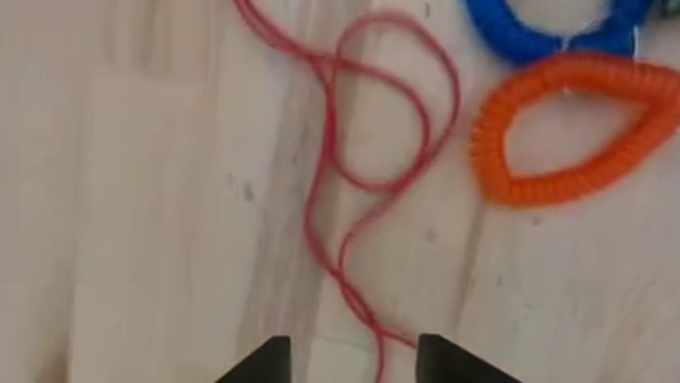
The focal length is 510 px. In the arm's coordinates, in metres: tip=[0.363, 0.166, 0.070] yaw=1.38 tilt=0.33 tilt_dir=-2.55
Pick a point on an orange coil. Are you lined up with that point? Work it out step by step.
Orange coil: pixel (644, 83)
Spot straight below the gripper: (381, 297)
Offset right in the image ≈ 0.071 m
Offset up in the image ≈ 0.065 m
Image right, in the arm's axes = (cos(yaw), sin(yaw)) = (cos(1.38), sin(1.38)) = (0.190, 0.982)
Image up, in the arm's axes = (-sin(yaw), cos(yaw)) = (-0.982, 0.190)
Move = offset right · image right + offset up · image up = 0.071 · (0.190, 0.982) + 0.065 · (-0.982, 0.190) = (-0.050, 0.082) m
New position = tip + move = (0.363, 0.166) + (-0.050, 0.082) = (0.313, 0.248) m
Distance to move = √((-0.050)² + 0.082²) = 0.096 m
Lined up (within 0.02 m)? 0.096 ≥ 0.02, so no
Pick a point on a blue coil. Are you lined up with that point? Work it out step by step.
Blue coil: pixel (517, 42)
Spot straight below the gripper: (381, 297)
Offset right in the image ≈ 0.039 m
Offset up in the image ≈ 0.078 m
Image right, in the arm's axes = (cos(yaw), sin(yaw)) = (cos(1.38), sin(1.38)) = (0.190, 0.982)
Image up, in the arm's axes = (-sin(yaw), cos(yaw)) = (-0.982, 0.190)
Move = offset right · image right + offset up · image up = 0.039 · (0.190, 0.982) + 0.078 · (-0.982, 0.190) = (-0.069, 0.053) m
New position = tip + move = (0.363, 0.166) + (-0.069, 0.053) = (0.294, 0.219) m
Distance to move = √((-0.069)² + 0.053²) = 0.087 m
Lined up (within 0.02 m)? 0.087 ≥ 0.02, so no
